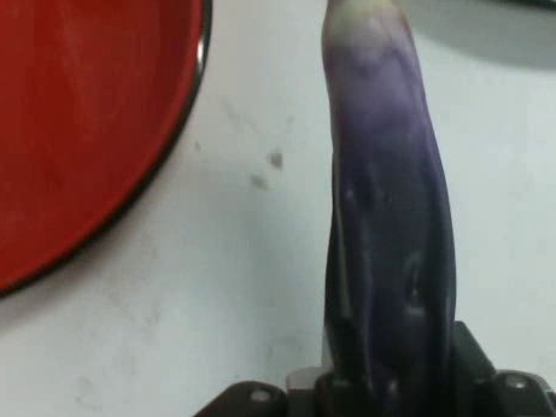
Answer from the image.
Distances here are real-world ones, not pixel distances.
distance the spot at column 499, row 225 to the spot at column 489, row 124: 42mm.
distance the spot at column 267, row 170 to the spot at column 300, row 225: 27mm.
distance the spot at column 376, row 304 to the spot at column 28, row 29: 221mm.
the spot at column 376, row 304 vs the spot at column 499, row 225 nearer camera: The spot at column 376, row 304.
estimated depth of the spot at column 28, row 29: 312mm.
